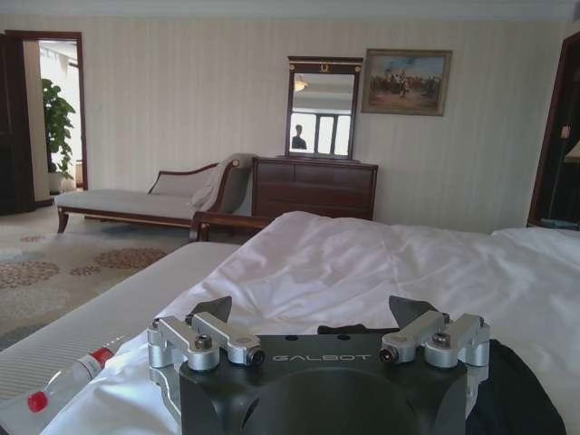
Which of point (452,143) or the black shirt at (521,394) is the shorter distance from the camera? Answer in a sentence. That would be the black shirt at (521,394).
what is distance of point (296,69) to the camera
Tell me briefly. Roughly 356 centimeters from the viewpoint.
Distance from point (304,137) to point (296,69)? Tell me briefly. 67 centimeters or so.
Which is nearest the camera out of point (326,169) and point (534,287)? Answer in a sentence. Point (534,287) is closer to the camera.
Distance of the black shirt at (521,394) relative to point (481,62)? Tell me briefly. Just about 368 centimeters.
